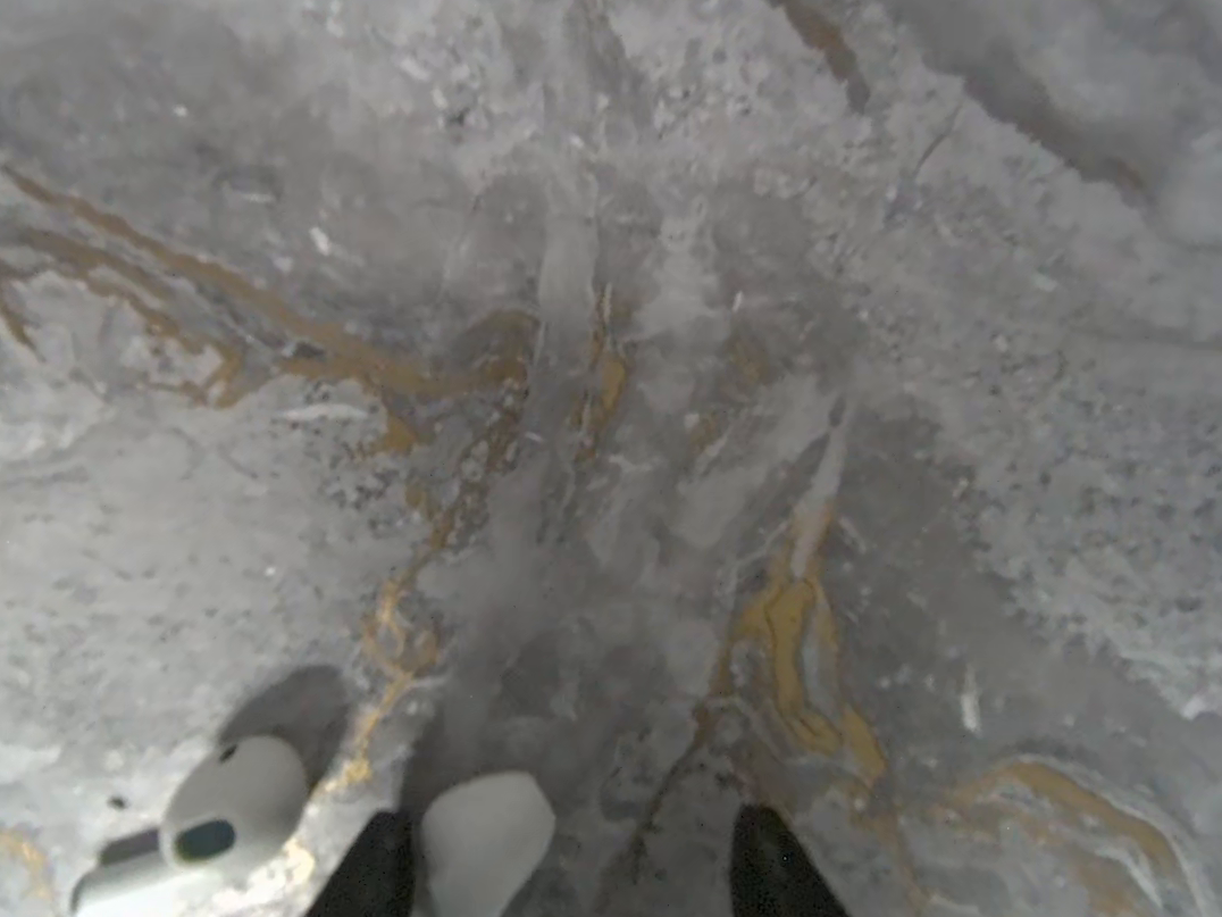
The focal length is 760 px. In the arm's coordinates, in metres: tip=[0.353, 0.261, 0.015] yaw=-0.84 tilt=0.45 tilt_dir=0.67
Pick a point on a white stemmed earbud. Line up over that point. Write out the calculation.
White stemmed earbud: at (488, 825)
Going straight down, the gripper lands at: (564, 831)
Error right in the picture ≈ -0.009 m
Error up in the picture ≈ 0.003 m
Picture right, in the arm's axes = (cos(yaw), sin(yaw)) = (cos(-0.84), sin(-0.84)) = (0.667, -0.745)
Picture up, in the arm's axes = (-sin(yaw), cos(yaw)) = (0.745, 0.667)
Move = error right * picture right + error up * picture up = -0.009 * (0.667, -0.745) + 0.003 * (0.745, 0.667) = (-0.004, 0.009) m
Target = tip + move = (0.353, 0.261) + (-0.004, 0.009) = (0.349, 0.270) m
Distance to move = sqrt((-0.004)^2 + 0.009^2) = 0.010 m
Lined up before moving (within 0.02 m)? 0.010 < 0.02, so yes
